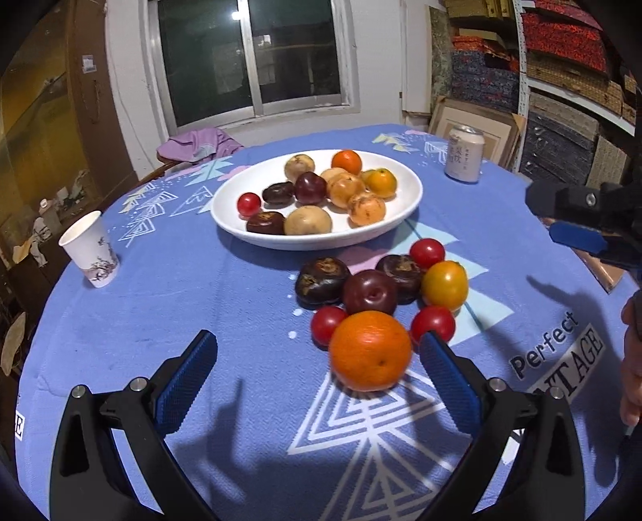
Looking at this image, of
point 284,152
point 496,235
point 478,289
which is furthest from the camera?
point 284,152

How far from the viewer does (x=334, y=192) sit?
0.26 m

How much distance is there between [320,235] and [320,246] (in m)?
0.02

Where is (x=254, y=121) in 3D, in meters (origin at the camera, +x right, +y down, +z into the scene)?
(-0.350, -0.797, 1.182)

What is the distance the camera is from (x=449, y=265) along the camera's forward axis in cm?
15.9

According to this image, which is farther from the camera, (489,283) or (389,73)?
(389,73)

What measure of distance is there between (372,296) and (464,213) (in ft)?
0.70

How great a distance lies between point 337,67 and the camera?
1.15 m

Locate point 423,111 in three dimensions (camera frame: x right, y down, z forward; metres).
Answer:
(0.694, -0.999, 1.274)

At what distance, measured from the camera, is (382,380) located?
0.12 metres

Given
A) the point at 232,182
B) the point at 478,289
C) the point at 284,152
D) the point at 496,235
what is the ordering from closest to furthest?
the point at 478,289
the point at 496,235
the point at 232,182
the point at 284,152

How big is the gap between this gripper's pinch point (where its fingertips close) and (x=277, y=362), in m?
0.05

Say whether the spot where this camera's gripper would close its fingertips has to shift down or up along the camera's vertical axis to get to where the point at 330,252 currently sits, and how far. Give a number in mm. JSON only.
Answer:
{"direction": "up", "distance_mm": 46}

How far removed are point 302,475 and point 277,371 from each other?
0.07m

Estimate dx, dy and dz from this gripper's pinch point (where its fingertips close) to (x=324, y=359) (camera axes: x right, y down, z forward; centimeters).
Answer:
(0.5, 2.9, 2.6)

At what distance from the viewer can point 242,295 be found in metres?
0.20

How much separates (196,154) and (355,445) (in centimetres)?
115.9

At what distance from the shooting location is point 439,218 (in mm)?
267

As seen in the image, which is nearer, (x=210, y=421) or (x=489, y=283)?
(x=210, y=421)

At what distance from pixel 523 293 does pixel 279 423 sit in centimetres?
22.8

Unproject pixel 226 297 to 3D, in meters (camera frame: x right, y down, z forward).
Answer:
(-0.080, 0.029, 0.205)

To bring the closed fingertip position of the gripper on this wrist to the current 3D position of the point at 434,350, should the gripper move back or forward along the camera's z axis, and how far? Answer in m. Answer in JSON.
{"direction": "back", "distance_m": 0.037}

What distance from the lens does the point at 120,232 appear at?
33.7 centimetres

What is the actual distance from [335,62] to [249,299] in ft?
5.15

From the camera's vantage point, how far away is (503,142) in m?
0.83

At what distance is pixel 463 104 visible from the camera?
1012 mm

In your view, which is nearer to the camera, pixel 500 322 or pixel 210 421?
pixel 210 421
